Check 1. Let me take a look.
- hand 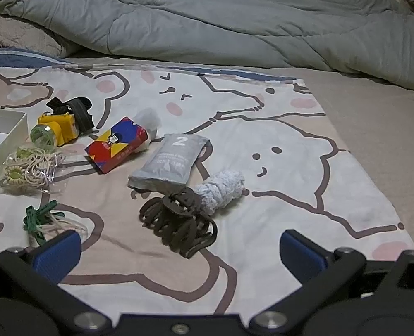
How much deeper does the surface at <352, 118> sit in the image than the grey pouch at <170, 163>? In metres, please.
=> Approx. 0.243 m
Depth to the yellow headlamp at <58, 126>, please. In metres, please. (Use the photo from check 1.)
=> Approx. 0.483 m
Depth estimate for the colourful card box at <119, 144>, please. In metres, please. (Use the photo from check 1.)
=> Approx. 0.462 m
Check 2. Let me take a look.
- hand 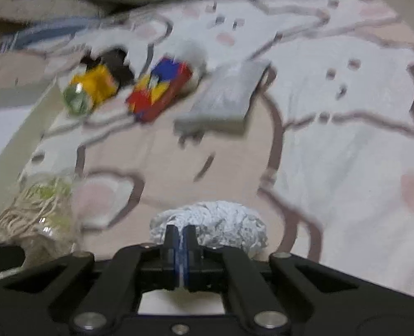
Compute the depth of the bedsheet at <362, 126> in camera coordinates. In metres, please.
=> Approx. 0.304 m
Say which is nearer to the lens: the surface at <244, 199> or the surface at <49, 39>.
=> The surface at <244, 199>
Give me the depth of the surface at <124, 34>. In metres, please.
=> Approx. 0.591 m
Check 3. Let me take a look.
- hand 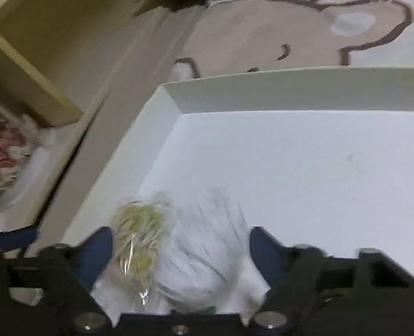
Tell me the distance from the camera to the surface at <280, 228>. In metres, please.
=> Approx. 0.241 m
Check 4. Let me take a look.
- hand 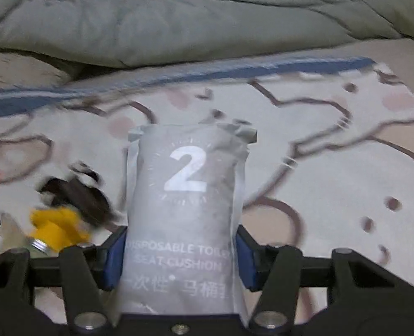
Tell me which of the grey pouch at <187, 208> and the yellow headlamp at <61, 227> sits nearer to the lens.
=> The grey pouch
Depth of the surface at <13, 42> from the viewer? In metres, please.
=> Approx. 0.560 m
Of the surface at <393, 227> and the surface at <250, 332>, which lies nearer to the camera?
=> The surface at <250, 332>
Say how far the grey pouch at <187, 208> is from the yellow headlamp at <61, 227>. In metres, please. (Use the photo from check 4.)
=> Approx. 0.246 m
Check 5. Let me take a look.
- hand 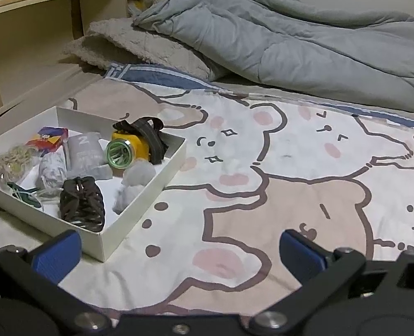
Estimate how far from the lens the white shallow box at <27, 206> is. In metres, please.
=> Approx. 0.350 m
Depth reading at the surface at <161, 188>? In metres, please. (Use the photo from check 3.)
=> Approx. 0.330 m
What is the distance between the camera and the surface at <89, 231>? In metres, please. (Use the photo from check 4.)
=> Approx. 0.331 m
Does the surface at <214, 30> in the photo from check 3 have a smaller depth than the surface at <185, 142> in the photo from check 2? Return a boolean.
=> False
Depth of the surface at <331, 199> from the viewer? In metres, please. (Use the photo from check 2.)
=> Approx. 0.256 m
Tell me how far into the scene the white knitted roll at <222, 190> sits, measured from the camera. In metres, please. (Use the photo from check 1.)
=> Approx. 0.400 m
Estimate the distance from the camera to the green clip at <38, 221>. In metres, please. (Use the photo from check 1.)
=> Approx. 0.337 m
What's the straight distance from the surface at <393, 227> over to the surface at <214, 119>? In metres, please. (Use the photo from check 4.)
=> Approx. 0.294 m
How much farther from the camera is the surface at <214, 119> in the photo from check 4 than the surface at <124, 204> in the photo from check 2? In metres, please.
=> 0.163 m
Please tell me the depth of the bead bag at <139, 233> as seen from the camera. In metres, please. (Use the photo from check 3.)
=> Approx. 0.259 m
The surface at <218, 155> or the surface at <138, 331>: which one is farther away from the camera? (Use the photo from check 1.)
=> The surface at <218, 155>
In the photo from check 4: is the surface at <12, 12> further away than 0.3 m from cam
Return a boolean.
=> True
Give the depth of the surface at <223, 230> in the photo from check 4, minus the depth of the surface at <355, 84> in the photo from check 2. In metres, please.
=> -0.232 m
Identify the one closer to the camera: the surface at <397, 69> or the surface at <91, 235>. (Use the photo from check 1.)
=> The surface at <91, 235>
